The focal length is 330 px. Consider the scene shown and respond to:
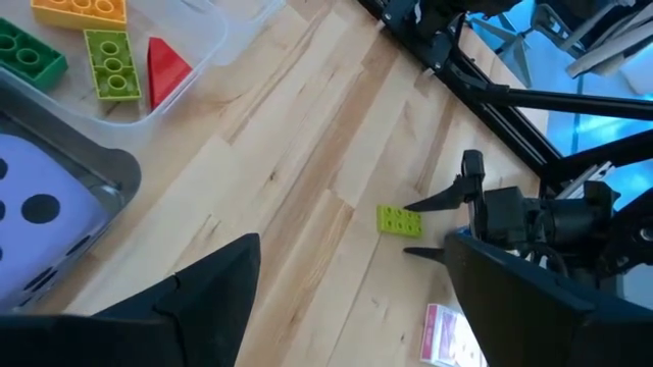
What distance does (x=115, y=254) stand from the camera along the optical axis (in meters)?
0.26

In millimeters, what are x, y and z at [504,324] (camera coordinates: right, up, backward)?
(42, -33, -78)

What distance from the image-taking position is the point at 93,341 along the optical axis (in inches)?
1.52

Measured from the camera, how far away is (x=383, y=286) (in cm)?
38.2

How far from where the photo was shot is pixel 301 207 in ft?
1.18

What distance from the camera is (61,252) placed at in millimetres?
189

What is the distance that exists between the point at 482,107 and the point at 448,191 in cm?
23.4

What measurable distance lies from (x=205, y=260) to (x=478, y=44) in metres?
0.71

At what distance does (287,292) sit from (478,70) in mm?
495

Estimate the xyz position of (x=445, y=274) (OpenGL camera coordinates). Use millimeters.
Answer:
(154, -116, -433)

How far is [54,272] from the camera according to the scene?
0.20 metres

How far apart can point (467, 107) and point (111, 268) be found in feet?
1.80

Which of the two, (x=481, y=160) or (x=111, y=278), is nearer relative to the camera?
(x=111, y=278)

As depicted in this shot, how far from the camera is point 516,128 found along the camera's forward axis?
0.61 m

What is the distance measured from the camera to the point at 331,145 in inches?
15.76

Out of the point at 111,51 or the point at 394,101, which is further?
the point at 394,101

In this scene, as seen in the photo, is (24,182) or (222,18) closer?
(24,182)

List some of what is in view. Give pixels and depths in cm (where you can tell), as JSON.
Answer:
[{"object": "purple soft die", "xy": [31, 218], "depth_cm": 18.0}, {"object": "clear plastic bin", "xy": [179, 75]}]
